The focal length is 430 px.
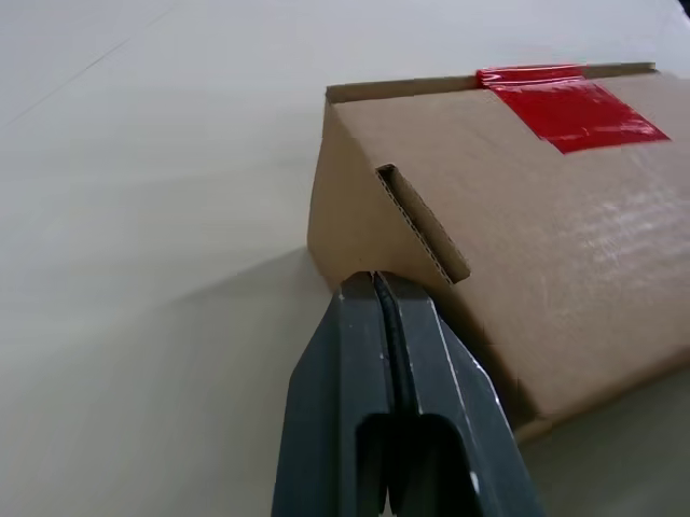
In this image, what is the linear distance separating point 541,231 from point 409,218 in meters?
0.031

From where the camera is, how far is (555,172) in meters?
0.109

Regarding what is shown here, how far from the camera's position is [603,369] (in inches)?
3.00

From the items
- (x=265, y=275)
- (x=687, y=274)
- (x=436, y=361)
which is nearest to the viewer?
(x=436, y=361)

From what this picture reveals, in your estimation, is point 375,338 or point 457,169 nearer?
point 375,338

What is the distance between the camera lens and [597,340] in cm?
7.9

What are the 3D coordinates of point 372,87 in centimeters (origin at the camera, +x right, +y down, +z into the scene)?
(0.8, -4.8, 11.8)

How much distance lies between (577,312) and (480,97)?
7.7 centimetres

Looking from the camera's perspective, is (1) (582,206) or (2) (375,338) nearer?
(2) (375,338)

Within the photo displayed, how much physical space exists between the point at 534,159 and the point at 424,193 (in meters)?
0.039

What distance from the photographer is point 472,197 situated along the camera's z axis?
0.098 metres

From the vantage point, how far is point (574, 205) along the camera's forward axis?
0.102 meters

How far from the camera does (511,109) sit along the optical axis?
128mm

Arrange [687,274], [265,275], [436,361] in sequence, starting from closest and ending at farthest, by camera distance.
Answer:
1. [436,361]
2. [687,274]
3. [265,275]

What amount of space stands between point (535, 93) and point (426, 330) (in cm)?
10.3

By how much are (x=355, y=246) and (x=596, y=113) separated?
0.089 metres

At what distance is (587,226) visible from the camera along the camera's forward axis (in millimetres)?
98

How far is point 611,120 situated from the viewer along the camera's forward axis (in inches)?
5.10

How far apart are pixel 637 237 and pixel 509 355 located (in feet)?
0.173

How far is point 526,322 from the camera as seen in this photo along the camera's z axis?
7.8 cm

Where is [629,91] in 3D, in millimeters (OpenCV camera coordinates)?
(97, -58, 143)

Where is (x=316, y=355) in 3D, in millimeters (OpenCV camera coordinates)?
(-4, 15, 68)

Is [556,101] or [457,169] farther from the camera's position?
[556,101]
